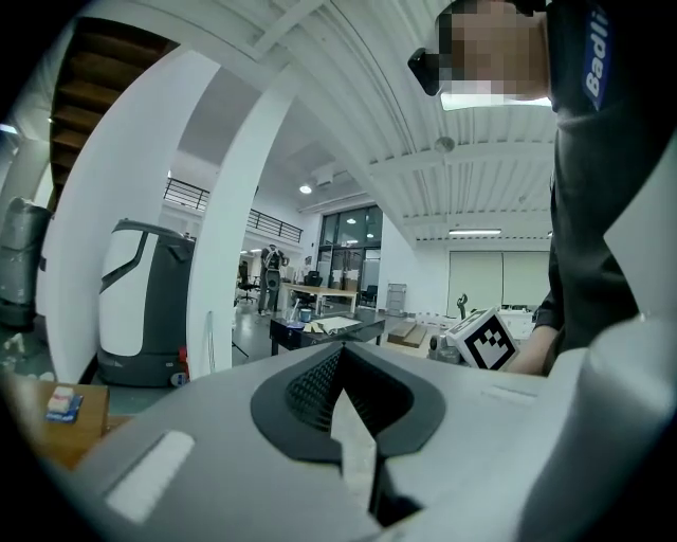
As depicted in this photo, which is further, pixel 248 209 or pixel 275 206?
pixel 275 206

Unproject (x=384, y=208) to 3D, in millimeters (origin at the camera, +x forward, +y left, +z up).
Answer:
(2757, -790, 1059)

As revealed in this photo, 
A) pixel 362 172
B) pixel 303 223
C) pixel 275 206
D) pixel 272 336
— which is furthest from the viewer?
pixel 303 223

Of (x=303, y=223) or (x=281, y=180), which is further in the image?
(x=303, y=223)

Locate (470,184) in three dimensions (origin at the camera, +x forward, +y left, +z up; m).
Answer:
(1.950, -2.037, 1.286)

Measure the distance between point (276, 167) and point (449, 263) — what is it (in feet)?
22.637

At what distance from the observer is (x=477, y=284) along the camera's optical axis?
391.9 cm

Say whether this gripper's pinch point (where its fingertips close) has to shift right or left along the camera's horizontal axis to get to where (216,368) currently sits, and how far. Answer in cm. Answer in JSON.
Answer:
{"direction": "left", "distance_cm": 62.3}

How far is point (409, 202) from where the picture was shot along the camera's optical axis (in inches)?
113.22

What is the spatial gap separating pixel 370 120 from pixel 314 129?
603 millimetres

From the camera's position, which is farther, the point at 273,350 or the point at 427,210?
the point at 427,210

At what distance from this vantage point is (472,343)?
5.00 inches

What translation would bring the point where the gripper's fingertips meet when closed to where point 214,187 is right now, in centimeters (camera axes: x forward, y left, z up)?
(48.7, 61.2, 42.6)

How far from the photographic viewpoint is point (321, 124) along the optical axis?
1213 millimetres

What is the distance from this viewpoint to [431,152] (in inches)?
60.88

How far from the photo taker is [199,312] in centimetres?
55.7

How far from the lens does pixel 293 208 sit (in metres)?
7.639

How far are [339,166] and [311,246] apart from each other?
12.357 ft

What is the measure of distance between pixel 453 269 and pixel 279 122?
5.437 metres

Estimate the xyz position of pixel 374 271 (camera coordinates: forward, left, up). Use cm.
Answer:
(611.7, -132.0, -21.1)

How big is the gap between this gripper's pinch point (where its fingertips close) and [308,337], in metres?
0.827

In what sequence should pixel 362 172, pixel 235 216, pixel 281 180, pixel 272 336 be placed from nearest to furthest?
pixel 235 216 < pixel 272 336 < pixel 362 172 < pixel 281 180

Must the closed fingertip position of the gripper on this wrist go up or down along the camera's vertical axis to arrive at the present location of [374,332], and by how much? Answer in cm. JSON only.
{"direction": "down", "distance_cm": 55.3}

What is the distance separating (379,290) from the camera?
18.303 feet

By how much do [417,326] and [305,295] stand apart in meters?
3.315

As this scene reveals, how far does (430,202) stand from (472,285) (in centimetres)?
314.4

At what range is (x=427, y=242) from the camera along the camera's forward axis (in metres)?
4.912
